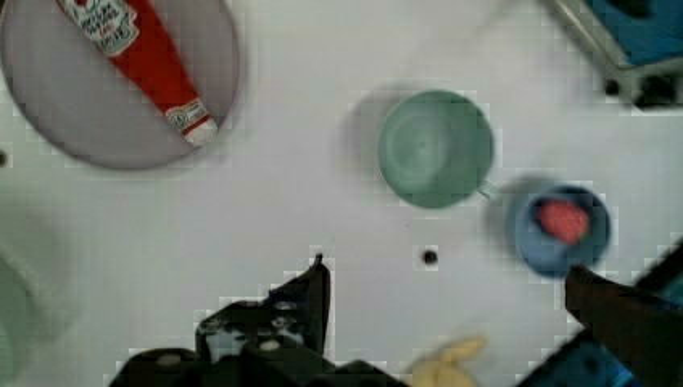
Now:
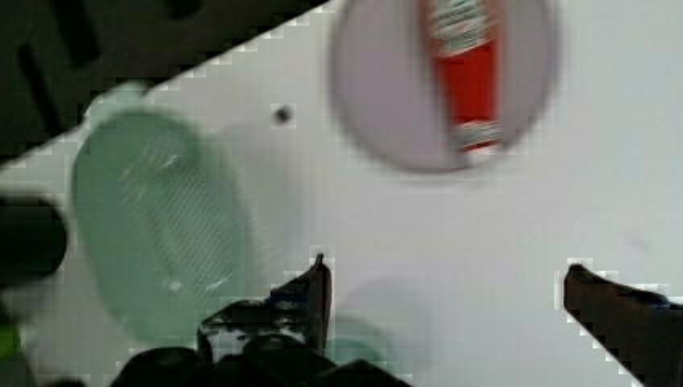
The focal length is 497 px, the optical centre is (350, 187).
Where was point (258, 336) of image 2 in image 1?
on the gripper
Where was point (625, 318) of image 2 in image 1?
on the gripper
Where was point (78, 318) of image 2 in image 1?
out of view
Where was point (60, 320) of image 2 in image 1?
out of view
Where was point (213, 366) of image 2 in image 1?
on the gripper
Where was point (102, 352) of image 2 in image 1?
out of view
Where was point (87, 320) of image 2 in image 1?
out of view
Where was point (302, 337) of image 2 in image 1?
on the gripper
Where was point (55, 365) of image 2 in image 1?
out of view
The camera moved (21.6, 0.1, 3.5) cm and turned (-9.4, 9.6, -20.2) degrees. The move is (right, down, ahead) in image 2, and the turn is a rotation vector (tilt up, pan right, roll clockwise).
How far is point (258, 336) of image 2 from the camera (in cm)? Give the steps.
Match in image 1: it moves with the camera, so can't triangulate
Estimated depth ≈ 10.7 cm
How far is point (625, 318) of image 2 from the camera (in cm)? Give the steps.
Match in image 1: it moves with the camera, so can't triangulate
Estimated depth ≈ 13.7 cm
